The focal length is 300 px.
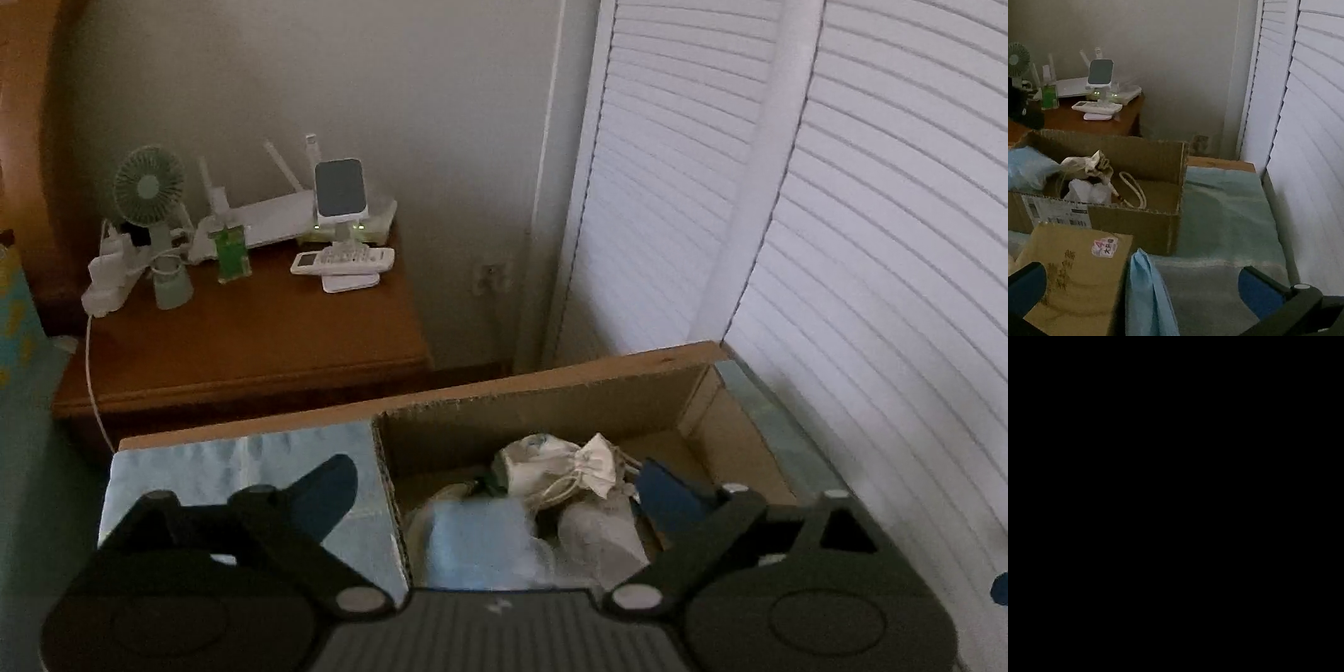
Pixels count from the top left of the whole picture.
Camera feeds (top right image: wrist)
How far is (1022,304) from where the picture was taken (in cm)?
9.4

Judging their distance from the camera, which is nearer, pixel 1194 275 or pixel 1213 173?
pixel 1194 275

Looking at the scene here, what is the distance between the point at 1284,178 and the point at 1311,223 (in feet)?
0.40

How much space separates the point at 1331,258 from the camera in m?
0.25

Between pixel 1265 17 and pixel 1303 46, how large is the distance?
1.456ft

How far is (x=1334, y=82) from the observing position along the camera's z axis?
0.931ft

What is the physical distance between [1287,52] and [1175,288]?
1.236 feet

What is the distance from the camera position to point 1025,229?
0.32 m

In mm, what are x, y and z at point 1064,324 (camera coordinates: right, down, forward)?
(-75, 107, 177)

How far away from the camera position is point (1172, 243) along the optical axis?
0.30 meters

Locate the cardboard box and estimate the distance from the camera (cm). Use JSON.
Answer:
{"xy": [1089, 212], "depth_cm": 29.0}

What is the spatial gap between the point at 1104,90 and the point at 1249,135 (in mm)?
431

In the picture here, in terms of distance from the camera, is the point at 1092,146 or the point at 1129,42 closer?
the point at 1092,146

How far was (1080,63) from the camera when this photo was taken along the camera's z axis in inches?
37.08

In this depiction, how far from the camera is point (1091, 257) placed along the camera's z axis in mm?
232

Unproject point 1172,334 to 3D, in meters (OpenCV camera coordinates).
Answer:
(-0.001, 0.122, 0.198)

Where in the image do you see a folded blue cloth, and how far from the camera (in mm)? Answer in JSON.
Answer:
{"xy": [1150, 304], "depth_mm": 214}

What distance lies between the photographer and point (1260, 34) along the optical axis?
2.574 feet

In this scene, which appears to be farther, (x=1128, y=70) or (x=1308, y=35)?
(x=1128, y=70)
